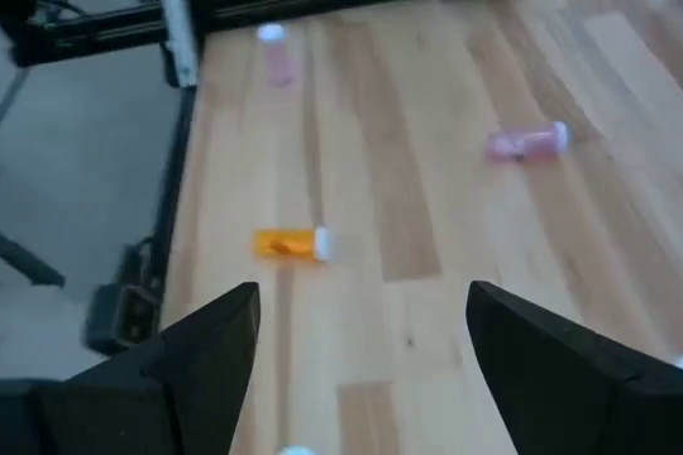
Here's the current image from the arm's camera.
To put the orange medicine bottle at (289, 244) at the small bottle at (544, 143), which way in the frame must it move? Answer with up or down.
up

Toward which side of the frame must the small bottle at (544, 143) be moved to get to the orange medicine bottle at (289, 244)? Say left or right.
left

